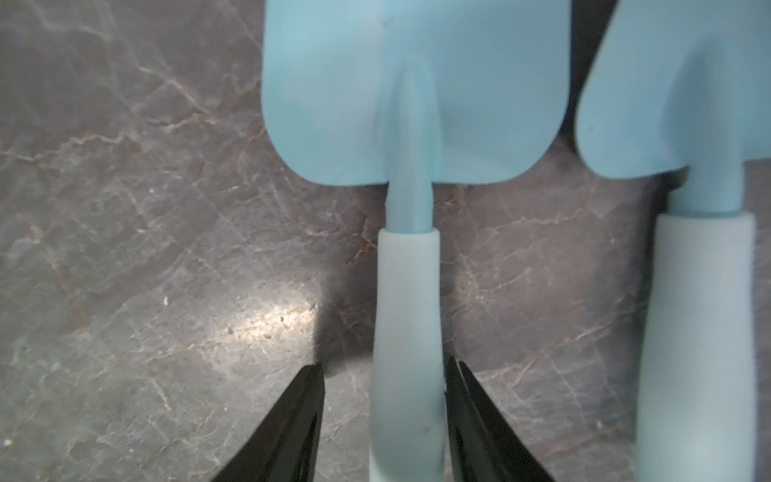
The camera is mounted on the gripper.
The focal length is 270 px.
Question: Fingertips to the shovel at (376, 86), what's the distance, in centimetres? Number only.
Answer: 9.0

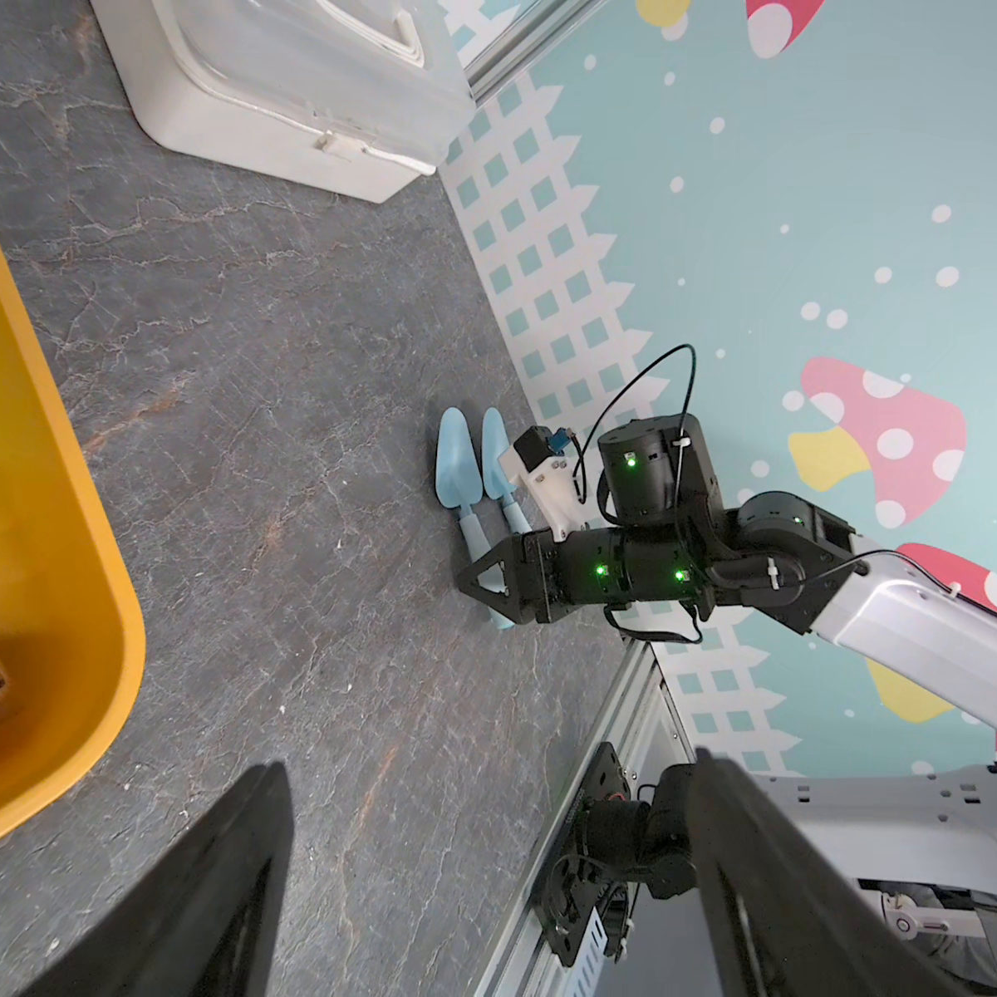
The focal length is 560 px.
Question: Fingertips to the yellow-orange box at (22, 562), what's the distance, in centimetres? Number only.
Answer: 25.5

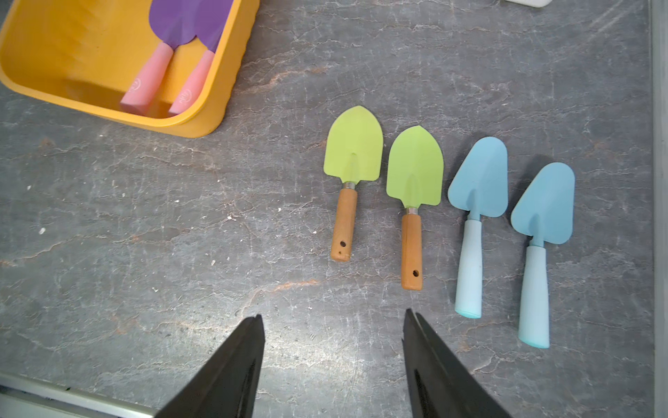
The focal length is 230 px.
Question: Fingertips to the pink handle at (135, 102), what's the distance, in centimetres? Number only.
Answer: 34.0

